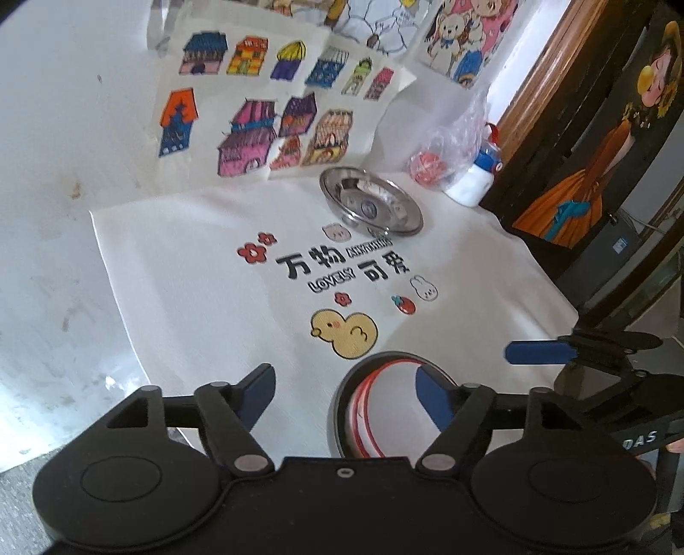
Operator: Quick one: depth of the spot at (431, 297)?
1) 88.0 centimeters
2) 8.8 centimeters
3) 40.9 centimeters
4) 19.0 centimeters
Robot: 3)
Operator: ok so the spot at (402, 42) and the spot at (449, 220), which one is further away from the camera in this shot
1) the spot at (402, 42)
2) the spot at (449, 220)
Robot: 2)
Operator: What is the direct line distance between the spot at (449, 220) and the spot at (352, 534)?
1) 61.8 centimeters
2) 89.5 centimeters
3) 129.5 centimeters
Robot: 1)
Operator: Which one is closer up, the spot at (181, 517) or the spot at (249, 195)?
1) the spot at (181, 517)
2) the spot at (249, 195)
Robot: 1)
